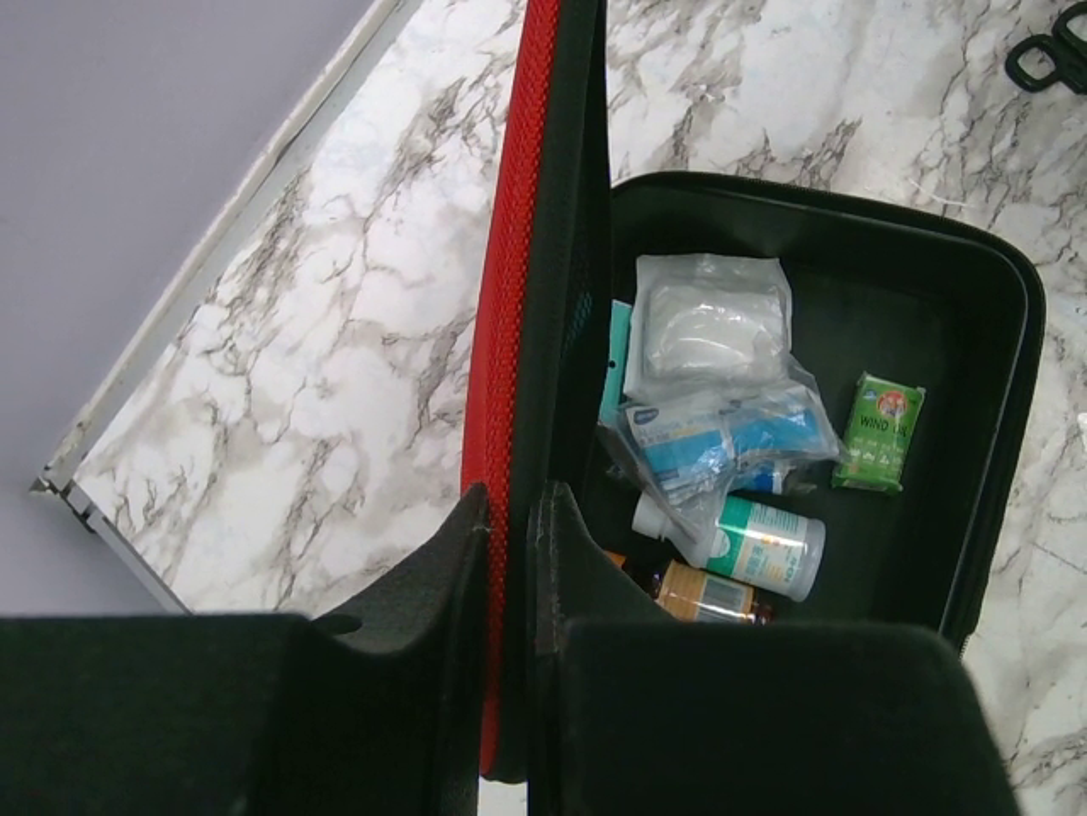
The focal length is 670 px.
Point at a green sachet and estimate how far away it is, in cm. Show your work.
Location: (885, 407)
Opposite edges: (865, 487), (894, 382)
Apparent span = sqrt((894 - 865)^2 + (487 - 382)^2) = 109 px
Real span ≈ 6.0 cm
Depth = focal length * real span / apparent span = 670 * 6.0 / 109 = 36.9 cm
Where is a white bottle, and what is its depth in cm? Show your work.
Location: (768, 548)
Opposite edges: (716, 572), (740, 499)
Apparent span = sqrt((740 - 716)^2 + (572 - 499)^2) = 77 px
Real span ≈ 4.1 cm
Depth = focal length * real span / apparent span = 670 * 4.1 / 77 = 35.7 cm
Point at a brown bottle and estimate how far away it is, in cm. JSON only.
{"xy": [700, 595], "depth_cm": 35.7}
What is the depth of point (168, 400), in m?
0.52
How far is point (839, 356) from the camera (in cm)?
39.1
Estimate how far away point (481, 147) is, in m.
0.48
